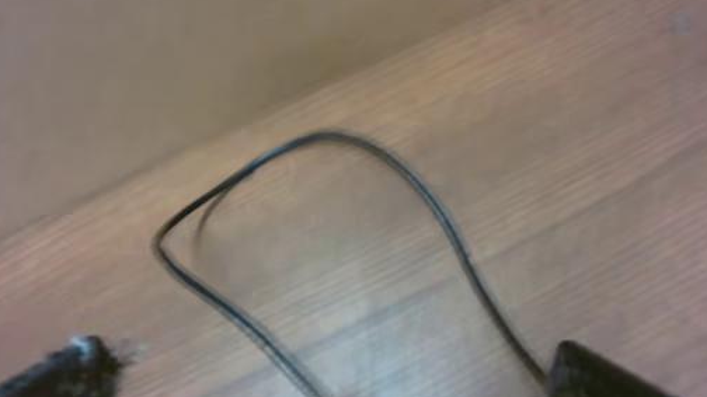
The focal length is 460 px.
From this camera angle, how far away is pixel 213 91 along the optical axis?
0.31 metres

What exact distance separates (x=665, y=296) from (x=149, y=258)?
0.30m

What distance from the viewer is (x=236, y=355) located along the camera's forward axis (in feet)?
0.85

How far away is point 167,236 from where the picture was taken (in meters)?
0.30

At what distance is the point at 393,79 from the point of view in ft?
1.08

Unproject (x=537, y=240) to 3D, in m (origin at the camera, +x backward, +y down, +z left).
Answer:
(-0.259, 0.024, -0.104)

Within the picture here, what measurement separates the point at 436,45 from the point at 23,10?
10.07 inches

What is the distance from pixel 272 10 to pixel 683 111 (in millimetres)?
258

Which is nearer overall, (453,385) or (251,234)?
(453,385)

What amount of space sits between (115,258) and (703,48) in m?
0.41

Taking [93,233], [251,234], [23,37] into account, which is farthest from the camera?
[93,233]

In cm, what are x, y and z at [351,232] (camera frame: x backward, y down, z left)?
(-28.1, 2.1, 0.1)

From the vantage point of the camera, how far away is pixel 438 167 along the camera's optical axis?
291mm

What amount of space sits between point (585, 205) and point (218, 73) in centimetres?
24.2

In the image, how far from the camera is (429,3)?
0.33 metres

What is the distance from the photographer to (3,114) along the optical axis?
0.841ft

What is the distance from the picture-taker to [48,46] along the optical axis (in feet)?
0.78

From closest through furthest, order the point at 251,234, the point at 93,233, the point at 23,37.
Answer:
the point at 23,37, the point at 251,234, the point at 93,233

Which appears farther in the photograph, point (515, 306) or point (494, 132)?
point (494, 132)

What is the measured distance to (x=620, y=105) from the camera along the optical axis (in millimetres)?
287

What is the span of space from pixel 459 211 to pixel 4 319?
1.011ft

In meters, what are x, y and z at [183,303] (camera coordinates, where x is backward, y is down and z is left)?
(-0.279, 0.065, 0.106)
